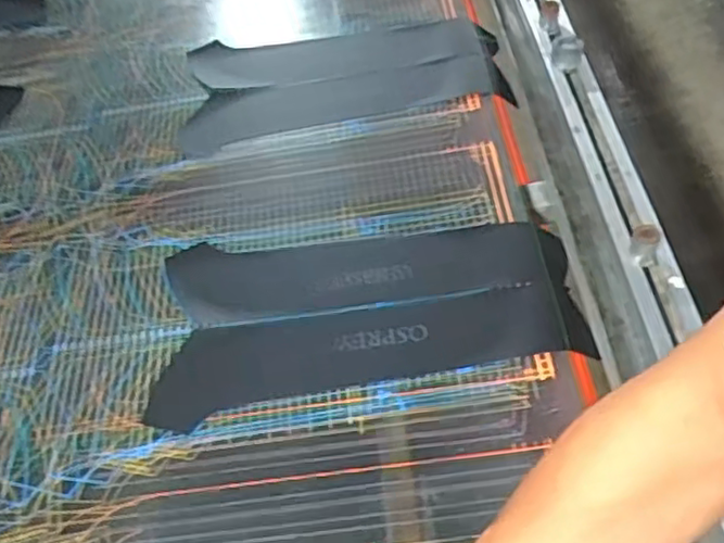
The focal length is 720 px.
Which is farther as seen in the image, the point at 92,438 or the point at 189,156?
the point at 189,156

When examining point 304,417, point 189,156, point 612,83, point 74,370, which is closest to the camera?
point 304,417

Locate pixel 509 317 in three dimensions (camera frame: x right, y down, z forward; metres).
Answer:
(0.151, 0.047, 0.732)

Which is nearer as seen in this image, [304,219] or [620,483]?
[620,483]

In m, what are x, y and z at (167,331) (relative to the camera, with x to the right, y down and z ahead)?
(-0.216, 0.067, 0.798)

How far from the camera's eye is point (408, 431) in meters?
0.678

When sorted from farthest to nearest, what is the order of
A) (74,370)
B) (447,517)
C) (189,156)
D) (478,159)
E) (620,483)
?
(189,156) → (478,159) → (74,370) → (447,517) → (620,483)

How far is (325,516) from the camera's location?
64.3cm

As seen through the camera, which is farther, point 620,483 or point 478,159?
point 478,159

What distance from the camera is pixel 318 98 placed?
1023mm

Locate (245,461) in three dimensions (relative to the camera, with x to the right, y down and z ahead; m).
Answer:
(-0.111, 0.181, 0.687)

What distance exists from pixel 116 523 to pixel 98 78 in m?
0.749

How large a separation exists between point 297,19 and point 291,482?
823 mm

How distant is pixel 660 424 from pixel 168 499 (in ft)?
1.533

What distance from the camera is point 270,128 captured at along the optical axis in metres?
0.982

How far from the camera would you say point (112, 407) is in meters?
0.744

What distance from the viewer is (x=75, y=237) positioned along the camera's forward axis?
36.11 inches

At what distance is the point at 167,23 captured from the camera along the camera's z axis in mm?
1225

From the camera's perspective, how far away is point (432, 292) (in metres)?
0.774

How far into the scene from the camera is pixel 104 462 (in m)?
0.708

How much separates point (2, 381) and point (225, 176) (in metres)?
0.359

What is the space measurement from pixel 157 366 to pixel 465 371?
32.7 centimetres

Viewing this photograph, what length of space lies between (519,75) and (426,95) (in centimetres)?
13.0
